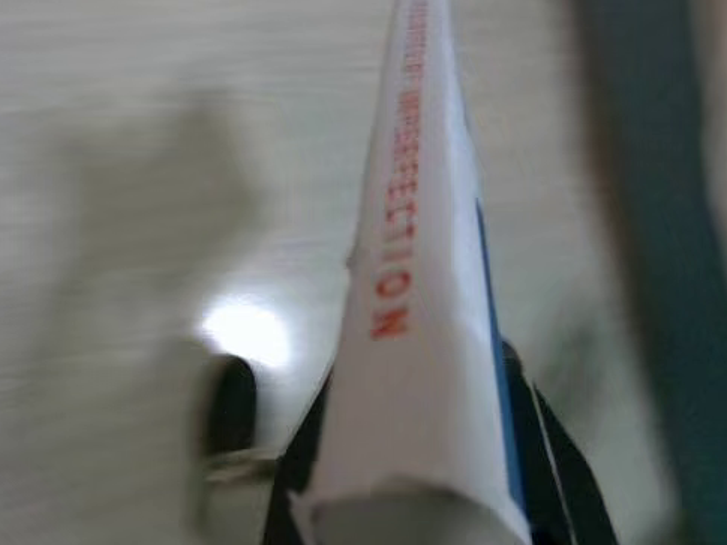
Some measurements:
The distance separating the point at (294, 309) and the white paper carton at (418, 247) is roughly 551 mm.
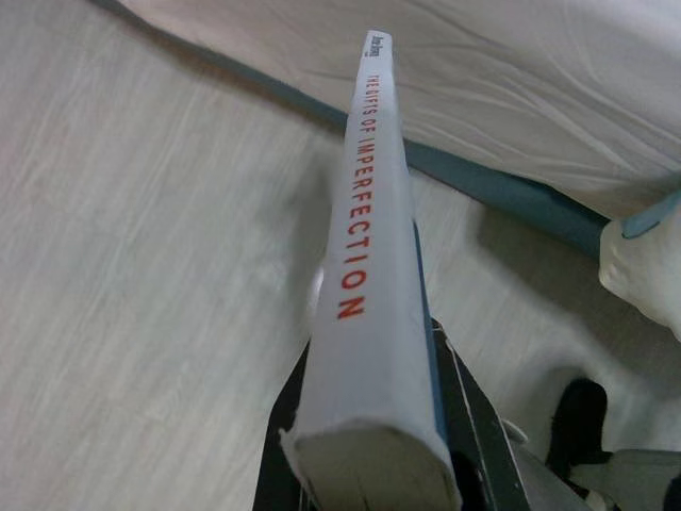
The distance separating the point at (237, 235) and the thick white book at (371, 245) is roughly 617 mm.
